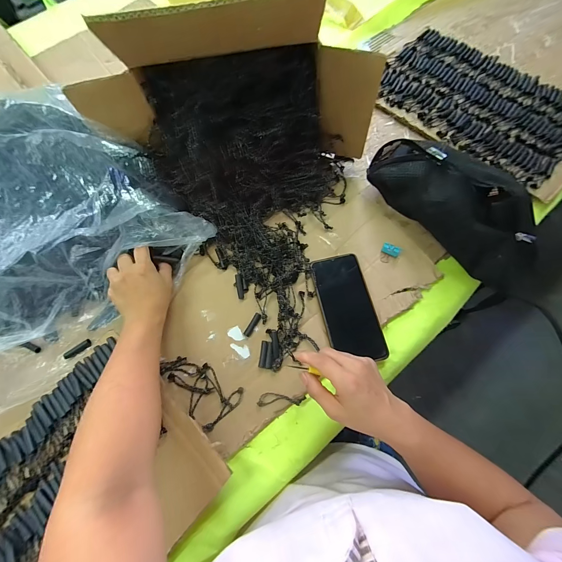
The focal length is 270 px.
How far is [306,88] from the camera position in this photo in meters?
0.394

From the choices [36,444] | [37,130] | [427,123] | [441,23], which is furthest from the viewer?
[441,23]

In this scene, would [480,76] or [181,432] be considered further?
[480,76]

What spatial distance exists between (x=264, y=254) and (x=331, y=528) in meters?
0.321

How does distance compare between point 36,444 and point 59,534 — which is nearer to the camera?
point 59,534

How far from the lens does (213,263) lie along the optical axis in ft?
1.435

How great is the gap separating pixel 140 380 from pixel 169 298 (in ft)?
0.433

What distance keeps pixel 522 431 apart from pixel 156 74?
4.684ft

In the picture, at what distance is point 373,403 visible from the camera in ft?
0.926

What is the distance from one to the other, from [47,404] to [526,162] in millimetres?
819

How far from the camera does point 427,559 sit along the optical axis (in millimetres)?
199

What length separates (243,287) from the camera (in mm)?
418

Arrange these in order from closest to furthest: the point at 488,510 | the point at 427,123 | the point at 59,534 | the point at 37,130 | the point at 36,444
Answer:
the point at 59,534 < the point at 488,510 < the point at 36,444 < the point at 37,130 < the point at 427,123

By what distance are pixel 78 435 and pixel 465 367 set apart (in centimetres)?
121.0

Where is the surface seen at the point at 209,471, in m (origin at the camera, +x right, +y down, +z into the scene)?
(-0.084, 0.222, 0.318)

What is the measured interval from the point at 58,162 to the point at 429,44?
2.435 ft

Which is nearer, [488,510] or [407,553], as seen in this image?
[407,553]

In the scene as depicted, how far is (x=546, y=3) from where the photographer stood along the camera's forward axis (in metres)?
0.616

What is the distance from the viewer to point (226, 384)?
0.379m

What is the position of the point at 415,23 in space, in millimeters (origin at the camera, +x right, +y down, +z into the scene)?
(312, -596, 633)

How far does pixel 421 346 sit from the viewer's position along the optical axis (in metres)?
0.403

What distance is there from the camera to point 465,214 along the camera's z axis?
369mm

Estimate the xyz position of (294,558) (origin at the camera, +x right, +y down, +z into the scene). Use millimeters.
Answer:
(10, 218, 215)
